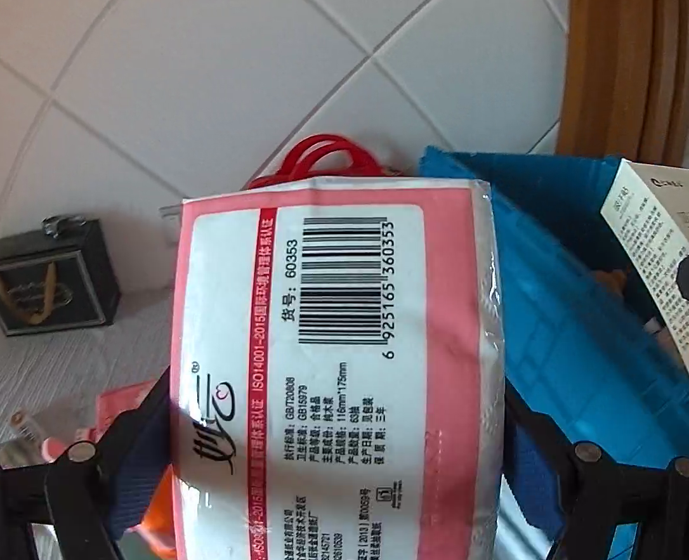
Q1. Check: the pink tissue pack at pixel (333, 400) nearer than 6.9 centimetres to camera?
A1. no

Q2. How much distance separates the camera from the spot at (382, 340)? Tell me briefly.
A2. It's about 8.9 centimetres away.

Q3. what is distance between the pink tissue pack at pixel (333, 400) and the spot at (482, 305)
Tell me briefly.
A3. About 4.1 centimetres.

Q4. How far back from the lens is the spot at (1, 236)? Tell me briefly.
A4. Depth: 57.0 centimetres.

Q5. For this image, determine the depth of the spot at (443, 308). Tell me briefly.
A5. It's 8.8 centimetres away.

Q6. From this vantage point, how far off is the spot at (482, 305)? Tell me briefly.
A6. I'd estimate 8.8 centimetres.

